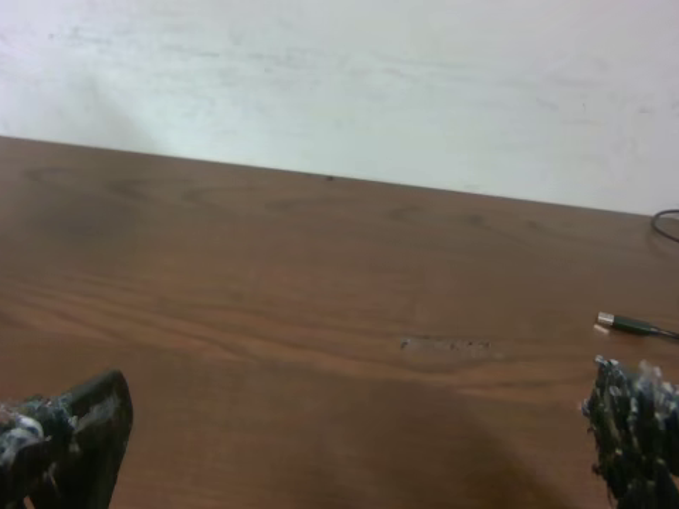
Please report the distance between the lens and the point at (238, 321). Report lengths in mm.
365 mm.
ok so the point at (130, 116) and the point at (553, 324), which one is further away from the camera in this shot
The point at (130, 116).
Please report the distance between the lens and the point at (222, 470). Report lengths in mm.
260 mm.
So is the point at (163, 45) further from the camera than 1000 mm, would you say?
No.
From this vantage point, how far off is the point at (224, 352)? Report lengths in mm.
336 mm.
